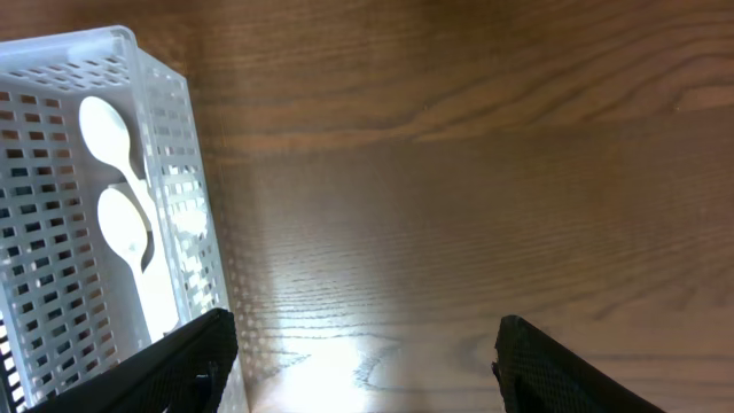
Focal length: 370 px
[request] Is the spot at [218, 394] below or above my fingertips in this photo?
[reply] The spot at [218, 394] appears below the fingertips in the photo.
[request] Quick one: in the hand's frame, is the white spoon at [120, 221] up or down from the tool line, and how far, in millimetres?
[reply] Go 71 mm down.
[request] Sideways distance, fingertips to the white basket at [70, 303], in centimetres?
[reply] Approximately 23.4 cm left.
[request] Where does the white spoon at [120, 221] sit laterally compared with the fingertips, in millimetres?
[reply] From here, 206 mm left.
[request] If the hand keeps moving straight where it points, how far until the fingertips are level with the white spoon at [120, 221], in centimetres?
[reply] Estimated 20.4 cm.
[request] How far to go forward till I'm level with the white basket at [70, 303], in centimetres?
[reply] About 16.0 cm along the axis.
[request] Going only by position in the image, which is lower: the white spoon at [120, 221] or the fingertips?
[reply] In the image, the fingertips appear lower than the white spoon at [120, 221].
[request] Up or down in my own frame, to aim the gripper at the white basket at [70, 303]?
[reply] It's down.
